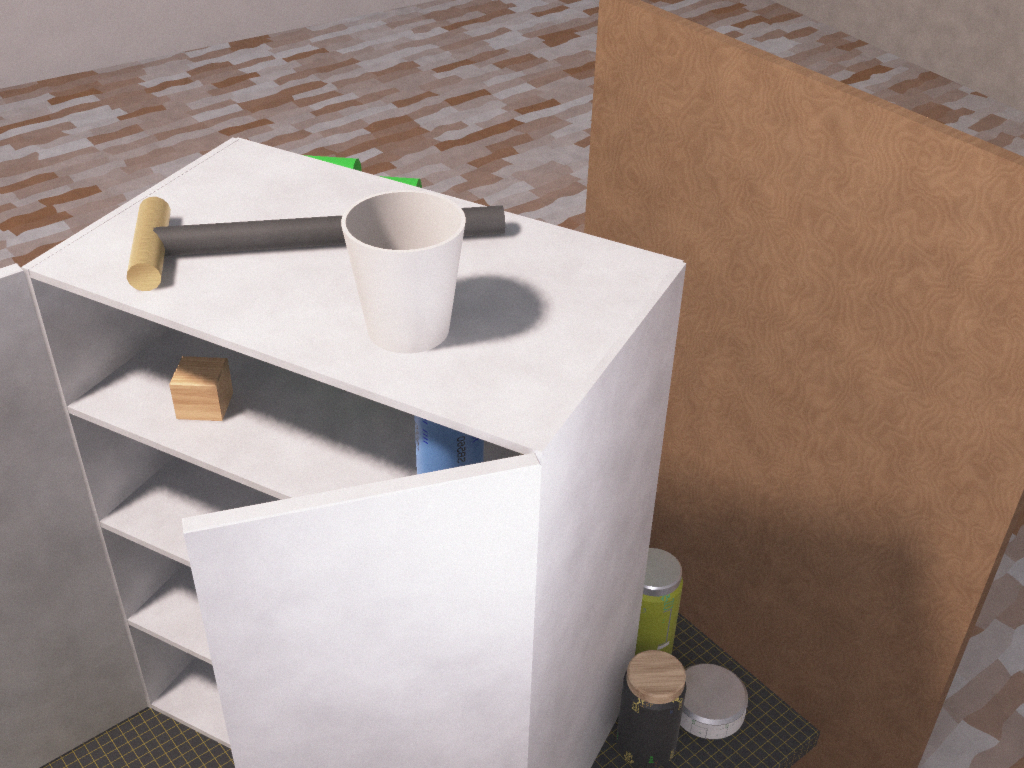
I wonder if the hammer at pixel (249, 236) is further away from the camera than the cup at pixel (405, 278). yes
what's the real distance the cup at pixel (405, 278) to the cube at pixel (201, 388)
Use centimeters. Just the number. 28
Which is nearer in depth, the jar at pixel (651, 709) or the cube at pixel (201, 388)? cube
Find the depth of the surface at (162, 665). Use centimeters. Just the number. 131
Compute the depth difference, the surface at (58, 467) minus the surface at (475, 542). Use centimeters. Just the number. 27
